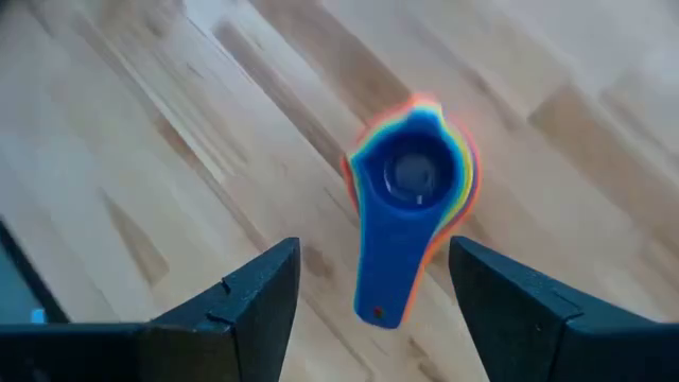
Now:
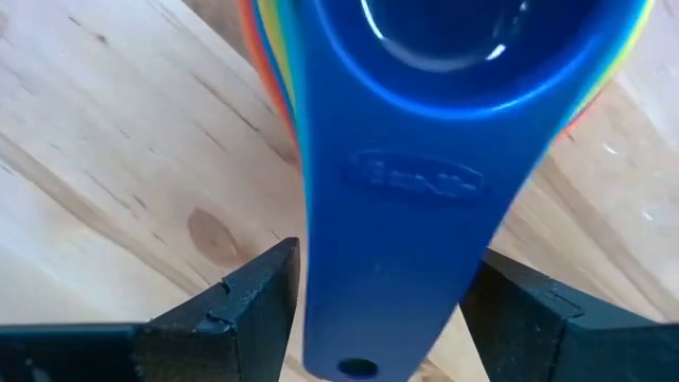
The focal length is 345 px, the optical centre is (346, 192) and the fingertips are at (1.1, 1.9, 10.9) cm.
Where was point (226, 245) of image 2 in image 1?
[320, 266]
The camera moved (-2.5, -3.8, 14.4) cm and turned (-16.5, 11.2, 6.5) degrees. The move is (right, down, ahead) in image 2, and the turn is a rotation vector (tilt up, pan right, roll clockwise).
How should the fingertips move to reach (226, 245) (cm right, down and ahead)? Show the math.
In image 1: (320, 266)
Lens distortion: small
With the camera's turn undone = (320, 266) rotated by (16.5, -11.2, -6.5) degrees = (254, 173)
Disparity in y = 173 − 245 = -72 px
Pixels from centre = 173 − 192 = -19 px
Depth = (focal length × move down − pixels from centre × move ahead) ÷ disparity = (345 × (-3.8) − (-19) × 14.4) ÷ (-72) = (-1311 − (-273.6)) ÷ (-72) = -1037.4 ÷ (-72) = 14.4 cm
Right of the camera = (x − centre x) × depth ÷ focal length = (226 − 346) × 14.4 ÷ 345 = -5.0 cm
Down from the camera = (y − centre y) × depth ÷ focal length = (245 − 192) × 14.4 ÷ 345 = 2.2 cm
Offset = (right, down, depth) − fingertips = (-5.0, 2.2, 14.4) − (1.1, 1.9, 10.9) = (-6.1, 0.3, 3.5) cm
Between the fingers? no
